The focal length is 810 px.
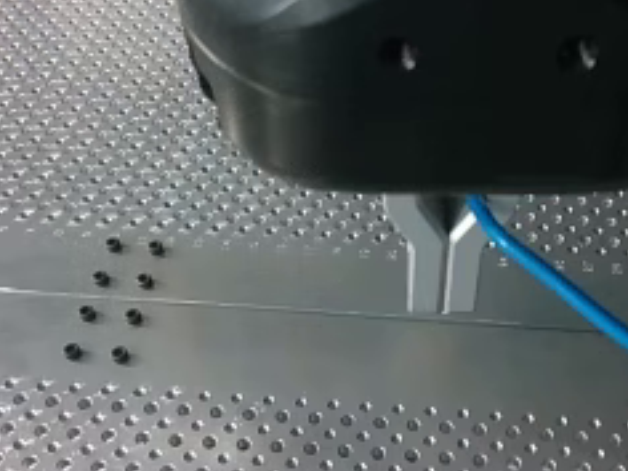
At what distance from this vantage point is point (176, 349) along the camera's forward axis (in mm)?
528

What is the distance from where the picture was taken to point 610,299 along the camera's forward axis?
53.9 cm

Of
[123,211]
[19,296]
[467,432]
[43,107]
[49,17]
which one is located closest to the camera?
[467,432]

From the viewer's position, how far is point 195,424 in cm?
49.4

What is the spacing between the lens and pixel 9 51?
74.9 cm

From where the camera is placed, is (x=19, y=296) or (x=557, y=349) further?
(x=19, y=296)

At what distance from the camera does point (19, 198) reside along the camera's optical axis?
0.626 meters

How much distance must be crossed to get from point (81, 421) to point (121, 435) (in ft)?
0.087

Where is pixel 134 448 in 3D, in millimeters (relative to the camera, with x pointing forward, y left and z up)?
(483, 105, -125)

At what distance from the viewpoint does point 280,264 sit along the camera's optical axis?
0.572 metres

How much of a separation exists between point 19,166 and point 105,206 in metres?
0.084

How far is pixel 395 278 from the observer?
0.559 meters

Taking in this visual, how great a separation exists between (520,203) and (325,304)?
17.4 cm

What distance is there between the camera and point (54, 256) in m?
0.586

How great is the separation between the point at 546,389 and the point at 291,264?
194mm

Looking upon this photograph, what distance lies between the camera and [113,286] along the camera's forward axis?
0.565 m

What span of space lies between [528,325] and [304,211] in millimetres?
186

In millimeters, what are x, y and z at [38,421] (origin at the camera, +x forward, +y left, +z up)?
(499, 164, -111)

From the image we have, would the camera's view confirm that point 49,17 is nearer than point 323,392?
No

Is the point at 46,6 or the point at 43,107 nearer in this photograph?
the point at 43,107

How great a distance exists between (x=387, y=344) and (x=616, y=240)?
0.192 meters

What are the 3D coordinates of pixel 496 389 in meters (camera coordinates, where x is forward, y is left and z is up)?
(0.497, -0.114, -0.097)

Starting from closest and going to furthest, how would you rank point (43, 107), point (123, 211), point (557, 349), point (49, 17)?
point (557, 349)
point (123, 211)
point (43, 107)
point (49, 17)
